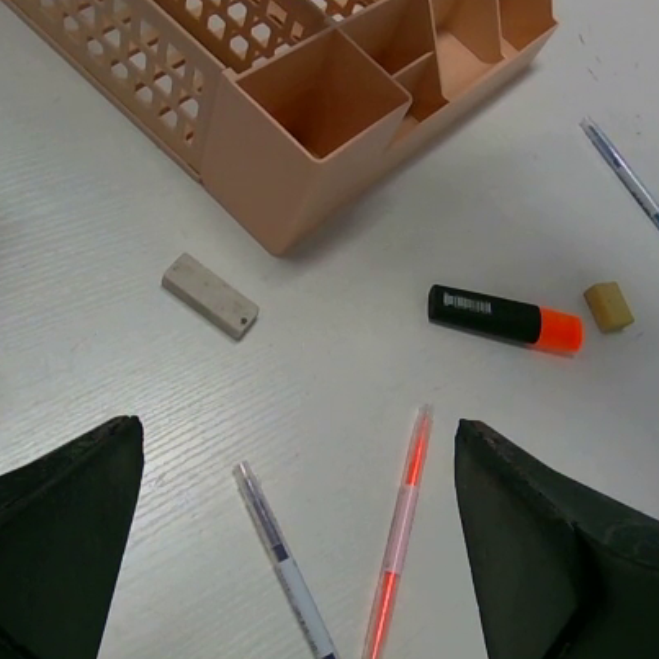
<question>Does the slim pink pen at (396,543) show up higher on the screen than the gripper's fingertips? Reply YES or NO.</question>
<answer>NO.</answer>
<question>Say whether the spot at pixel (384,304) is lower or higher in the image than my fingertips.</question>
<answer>In the image, the spot at pixel (384,304) appears higher than the fingertips.</answer>
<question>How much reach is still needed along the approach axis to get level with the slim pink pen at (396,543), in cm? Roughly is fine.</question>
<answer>About 6 cm, forward only.</answer>
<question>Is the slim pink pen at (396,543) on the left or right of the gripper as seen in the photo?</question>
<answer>Right, that's it.</answer>
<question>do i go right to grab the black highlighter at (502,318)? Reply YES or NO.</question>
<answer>YES</answer>
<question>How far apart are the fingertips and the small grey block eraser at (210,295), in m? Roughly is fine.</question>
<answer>About 0.22 m straight-line.</answer>
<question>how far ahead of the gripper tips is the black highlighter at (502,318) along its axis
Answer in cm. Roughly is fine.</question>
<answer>20 cm more.</answer>
